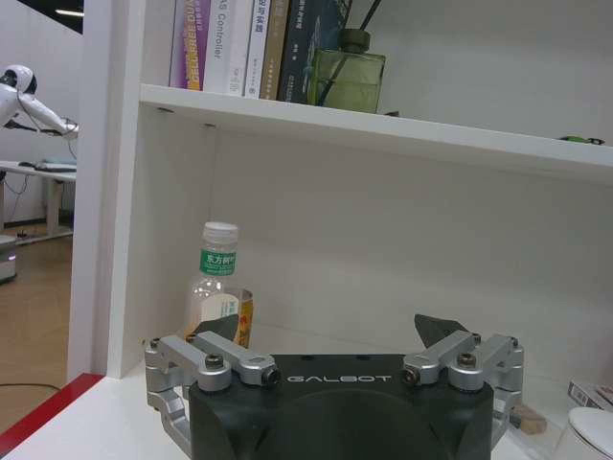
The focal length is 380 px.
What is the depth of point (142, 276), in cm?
46.6
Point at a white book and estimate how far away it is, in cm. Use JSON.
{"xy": [254, 66], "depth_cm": 43.0}
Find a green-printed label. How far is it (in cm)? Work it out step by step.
Position in the image: (217, 264)
Edges: (201, 261), (234, 265)
Size in pixels = √((234 - 201)² + (265 - 261)²) = 33 px
Physical size ≈ 3.8 cm
Depth = focal length × physical size / size in pixels = 380 × 3.8 / 33 = 43.8 cm
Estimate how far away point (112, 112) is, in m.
0.66
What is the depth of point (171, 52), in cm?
44.5
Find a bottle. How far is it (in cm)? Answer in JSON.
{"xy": [346, 81], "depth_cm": 47.9}
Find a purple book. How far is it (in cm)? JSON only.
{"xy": [190, 34], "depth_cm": 44.0}
